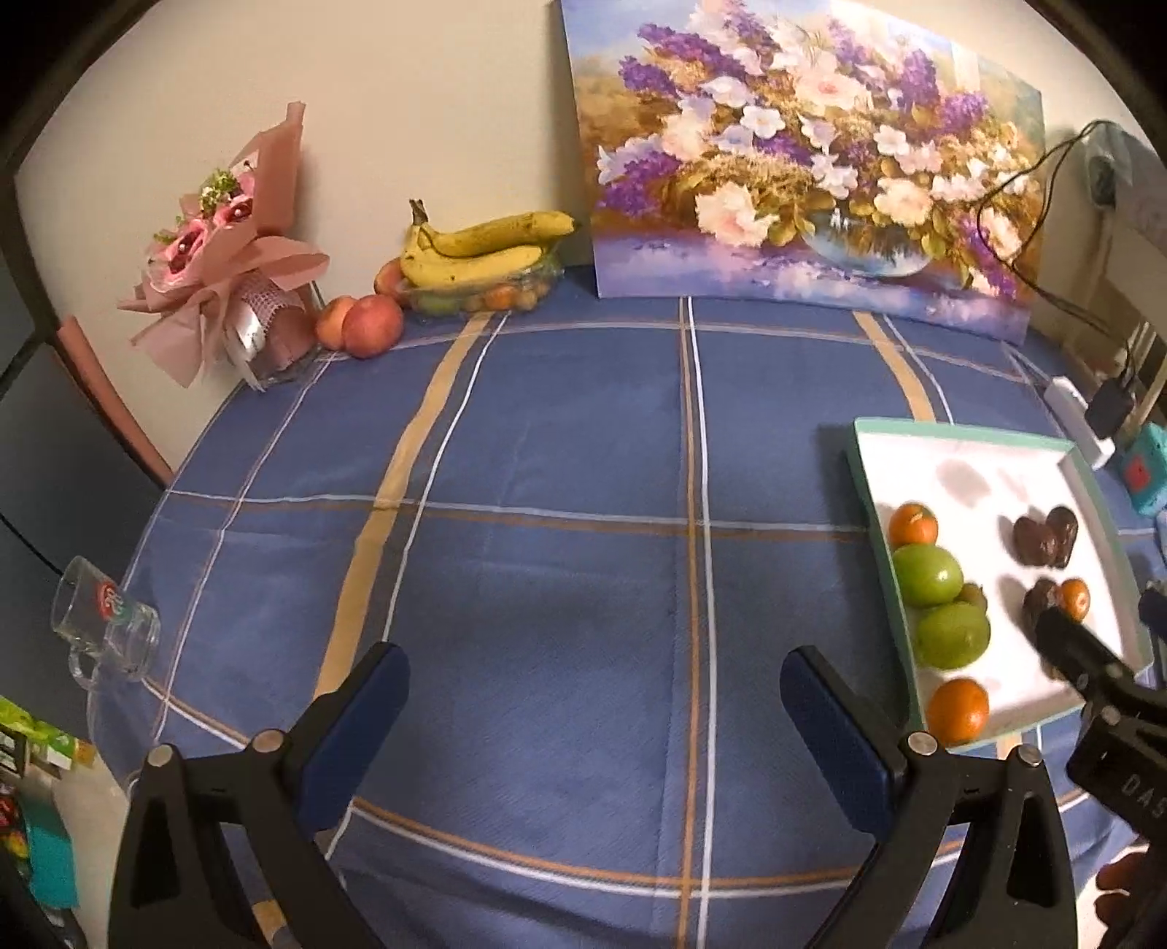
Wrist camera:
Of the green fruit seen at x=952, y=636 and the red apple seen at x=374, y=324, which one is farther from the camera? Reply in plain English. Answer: Looks like the red apple.
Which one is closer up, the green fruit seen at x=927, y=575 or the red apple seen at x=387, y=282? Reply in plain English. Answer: The green fruit sits closer.
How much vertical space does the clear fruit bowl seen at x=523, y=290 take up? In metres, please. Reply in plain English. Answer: I'd say 0.046 m.
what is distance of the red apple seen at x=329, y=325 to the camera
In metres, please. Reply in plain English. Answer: That's 0.445 m.
